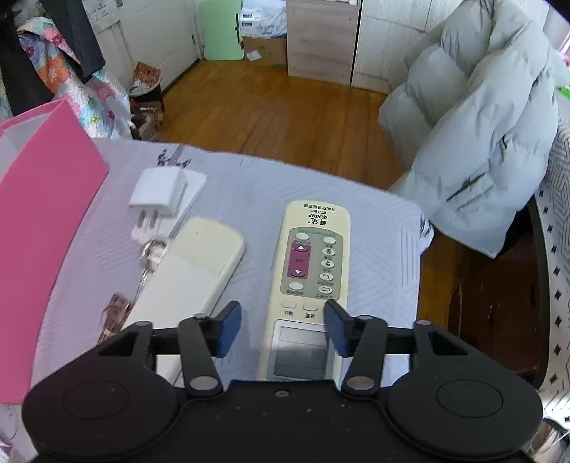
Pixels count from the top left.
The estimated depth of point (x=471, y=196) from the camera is 50.9 centimetres.
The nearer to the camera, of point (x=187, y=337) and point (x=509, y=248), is point (x=187, y=337).
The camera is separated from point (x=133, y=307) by 18.9 centimetres.
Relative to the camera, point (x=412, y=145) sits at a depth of 63.6 centimetres.
